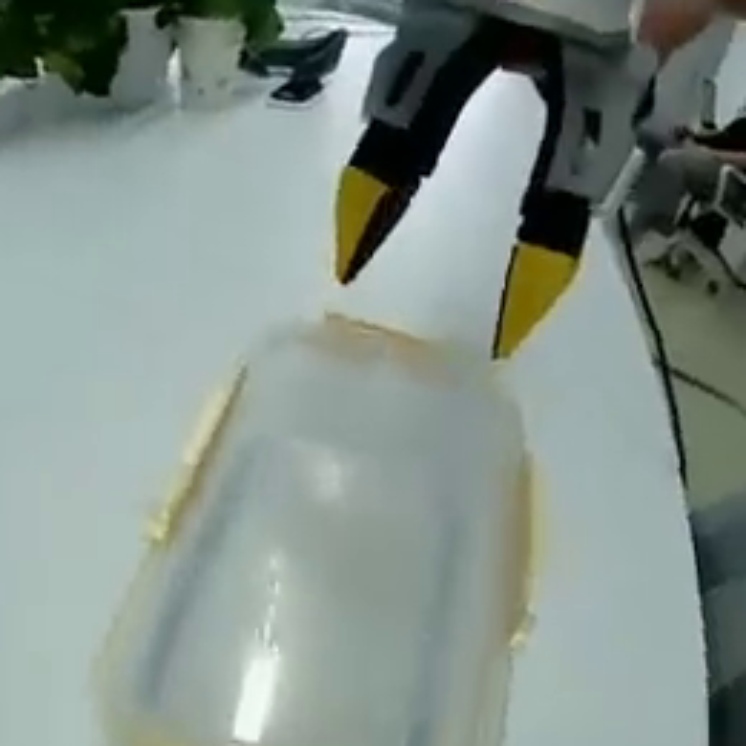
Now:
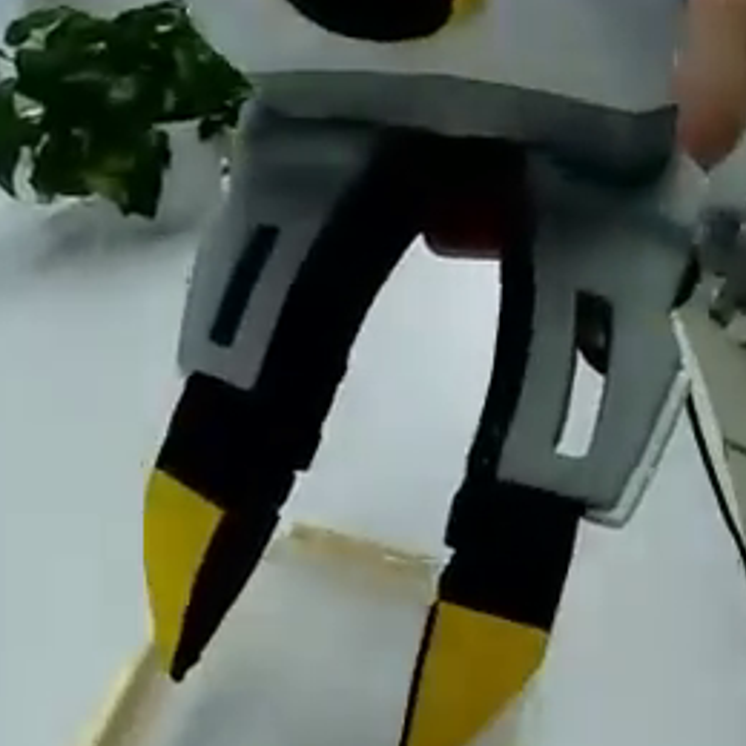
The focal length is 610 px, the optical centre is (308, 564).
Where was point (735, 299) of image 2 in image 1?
[647, 219]
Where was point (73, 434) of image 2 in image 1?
[53, 282]
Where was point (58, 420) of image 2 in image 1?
[36, 271]
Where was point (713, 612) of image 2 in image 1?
[642, 452]
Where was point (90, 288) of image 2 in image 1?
[47, 160]
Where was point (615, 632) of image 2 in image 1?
[563, 457]
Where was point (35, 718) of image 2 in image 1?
[52, 526]
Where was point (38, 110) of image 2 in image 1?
out of view
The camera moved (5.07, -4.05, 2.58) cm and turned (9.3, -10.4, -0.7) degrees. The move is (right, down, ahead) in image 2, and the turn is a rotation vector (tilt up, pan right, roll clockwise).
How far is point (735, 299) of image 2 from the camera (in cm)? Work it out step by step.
Same point in image 1: (647, 219)
Lens distortion: too large to triangulate
Depth by eye: about 204.0 cm
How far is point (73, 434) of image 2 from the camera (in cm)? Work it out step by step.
Same point in image 1: (53, 282)
Lens distortion: too large to triangulate
Depth by eye: about 34.6 cm
